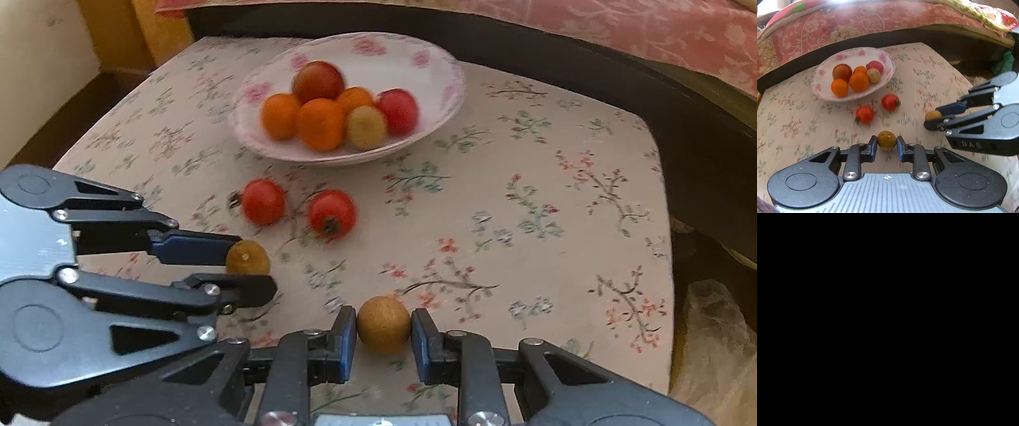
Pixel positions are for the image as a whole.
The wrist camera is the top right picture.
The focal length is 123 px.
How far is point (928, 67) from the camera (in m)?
0.28
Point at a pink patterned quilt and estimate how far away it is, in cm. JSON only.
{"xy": [839, 29], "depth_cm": 26.0}
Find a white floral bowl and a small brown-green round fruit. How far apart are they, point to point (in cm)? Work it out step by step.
White floral bowl: at (888, 65), depth ≈ 24.7 cm
Small brown-green round fruit: at (886, 142), depth ≈ 13.9 cm
Difference in the image plane ≈ 13.1 cm
Depth difference = 24.7 - 13.9 = 10.8 cm
Distance = √(difference in the image plane² + depth difference²) = √(13.1² + 10.8²) = 17.0 cm
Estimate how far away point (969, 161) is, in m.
0.07
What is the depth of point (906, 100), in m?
0.22
